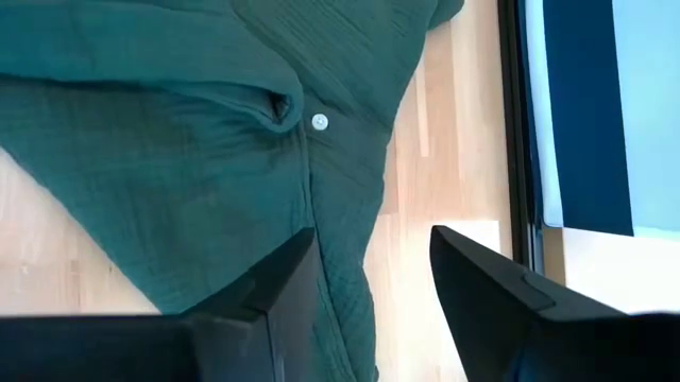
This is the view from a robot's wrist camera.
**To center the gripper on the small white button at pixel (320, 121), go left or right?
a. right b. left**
b

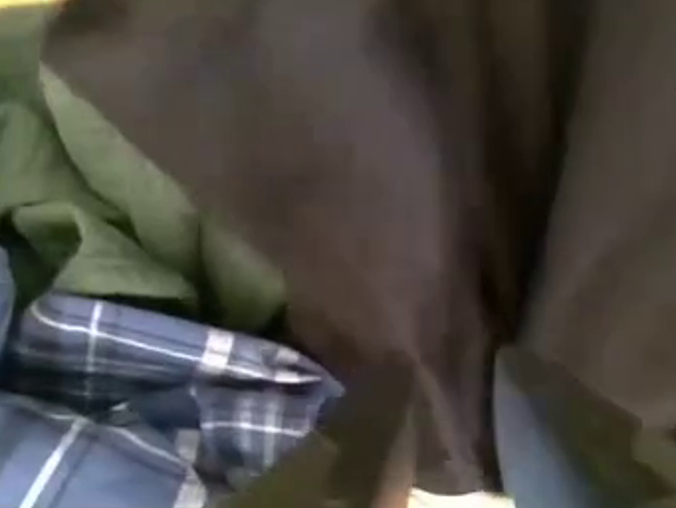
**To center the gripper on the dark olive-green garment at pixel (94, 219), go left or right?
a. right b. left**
b

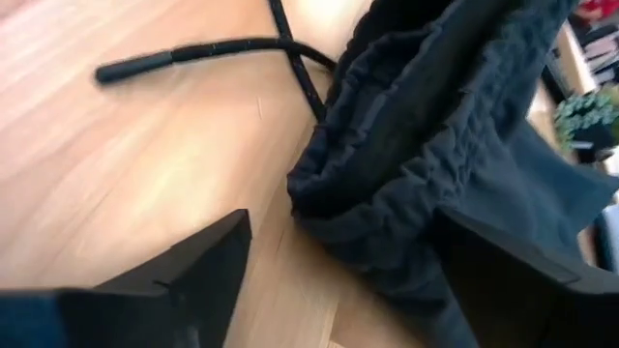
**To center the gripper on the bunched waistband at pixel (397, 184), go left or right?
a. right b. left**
a

